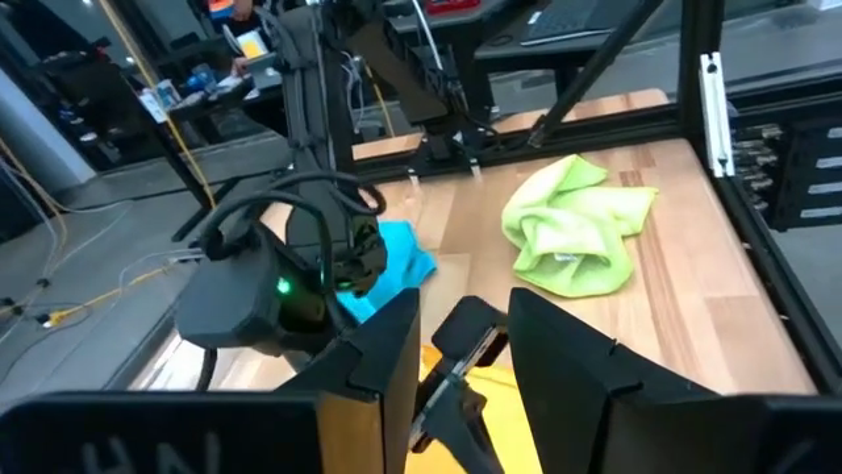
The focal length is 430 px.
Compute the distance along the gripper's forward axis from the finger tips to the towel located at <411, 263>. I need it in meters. 0.391 meters
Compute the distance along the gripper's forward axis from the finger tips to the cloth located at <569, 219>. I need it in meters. 0.363 meters
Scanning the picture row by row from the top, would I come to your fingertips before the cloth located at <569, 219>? no
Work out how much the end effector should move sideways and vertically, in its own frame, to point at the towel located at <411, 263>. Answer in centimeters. 2.8 centimeters to the left, then 15.0 centimeters down
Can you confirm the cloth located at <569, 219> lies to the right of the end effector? yes
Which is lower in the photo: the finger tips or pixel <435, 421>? pixel <435, 421>
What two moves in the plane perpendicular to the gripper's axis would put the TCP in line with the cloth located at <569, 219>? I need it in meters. 0.151 meters to the right, then 0.084 meters down
